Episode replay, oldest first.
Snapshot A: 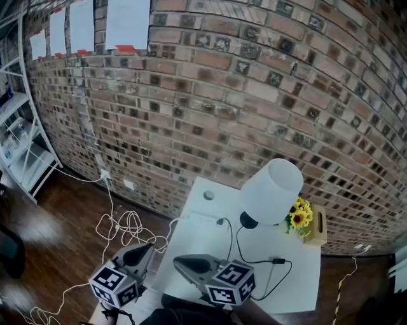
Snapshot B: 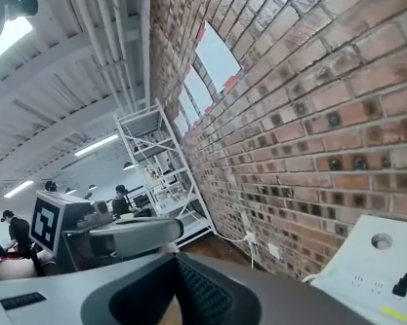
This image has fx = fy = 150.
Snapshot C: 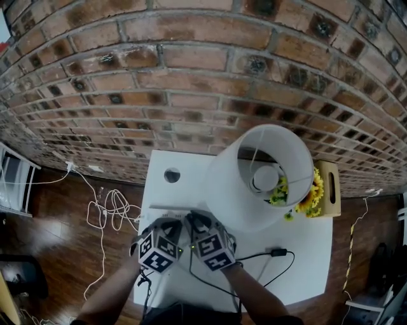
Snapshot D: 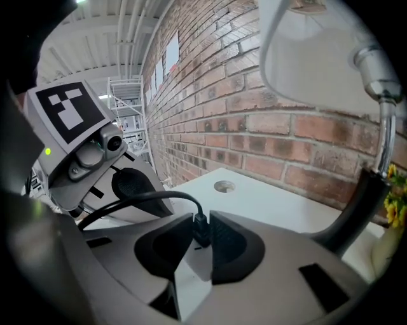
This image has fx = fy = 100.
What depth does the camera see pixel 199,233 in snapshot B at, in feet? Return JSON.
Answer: {"estimate_ft": 5.9}
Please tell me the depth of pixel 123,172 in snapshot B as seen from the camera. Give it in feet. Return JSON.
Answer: {"estimate_ft": 12.2}
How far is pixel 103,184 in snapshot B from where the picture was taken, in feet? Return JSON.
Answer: {"estimate_ft": 11.5}
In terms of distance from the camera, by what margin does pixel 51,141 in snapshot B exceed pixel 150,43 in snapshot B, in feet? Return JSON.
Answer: {"estimate_ft": 2.6}
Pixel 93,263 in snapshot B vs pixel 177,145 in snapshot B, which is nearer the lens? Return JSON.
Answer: {"estimate": "pixel 93,263 in snapshot B"}
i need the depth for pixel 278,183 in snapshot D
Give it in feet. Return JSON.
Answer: {"estimate_ft": 0.7}
